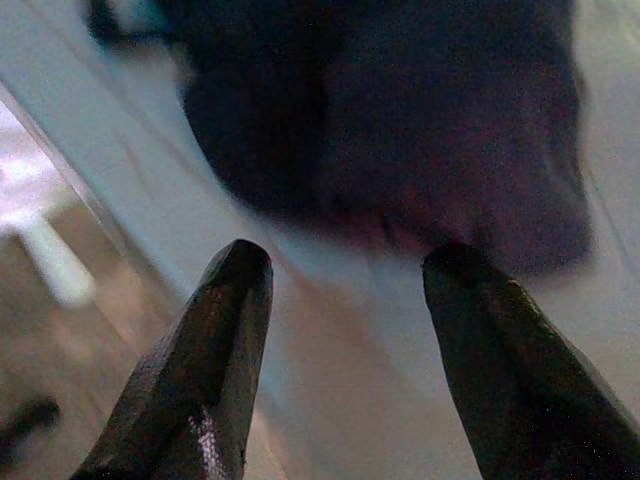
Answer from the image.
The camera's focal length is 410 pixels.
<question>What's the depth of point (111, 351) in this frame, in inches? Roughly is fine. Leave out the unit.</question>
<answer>31</answer>
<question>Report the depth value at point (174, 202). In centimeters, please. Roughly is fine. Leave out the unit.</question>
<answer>14</answer>
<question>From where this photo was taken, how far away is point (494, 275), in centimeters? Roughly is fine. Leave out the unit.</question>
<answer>8</answer>
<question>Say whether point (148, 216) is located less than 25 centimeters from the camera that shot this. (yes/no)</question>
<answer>Yes.</answer>
